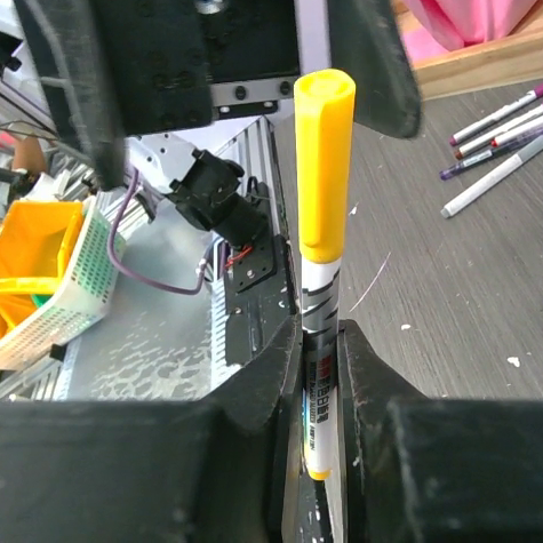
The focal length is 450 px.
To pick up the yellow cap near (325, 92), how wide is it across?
1.1 centimeters

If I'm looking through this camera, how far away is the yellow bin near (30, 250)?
81.9 centimeters

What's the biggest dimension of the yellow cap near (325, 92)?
4.4 centimeters

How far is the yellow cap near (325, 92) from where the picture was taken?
8.6 centimeters

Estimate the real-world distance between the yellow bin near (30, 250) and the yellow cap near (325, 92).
91.4 centimeters

